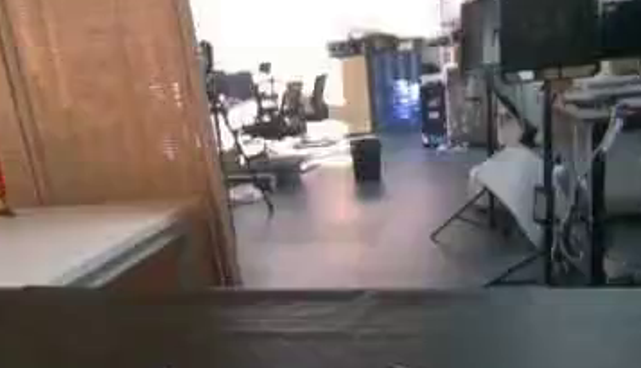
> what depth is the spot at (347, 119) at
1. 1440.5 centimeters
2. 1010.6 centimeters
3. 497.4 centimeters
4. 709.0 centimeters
4
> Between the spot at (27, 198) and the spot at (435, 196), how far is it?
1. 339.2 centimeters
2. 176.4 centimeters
1
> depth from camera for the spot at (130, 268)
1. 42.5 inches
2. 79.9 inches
1
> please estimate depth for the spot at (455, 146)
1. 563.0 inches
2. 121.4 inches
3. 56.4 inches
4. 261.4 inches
4
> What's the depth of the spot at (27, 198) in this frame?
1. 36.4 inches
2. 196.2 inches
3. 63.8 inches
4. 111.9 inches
3
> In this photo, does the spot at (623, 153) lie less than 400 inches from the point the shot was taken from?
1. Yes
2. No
1
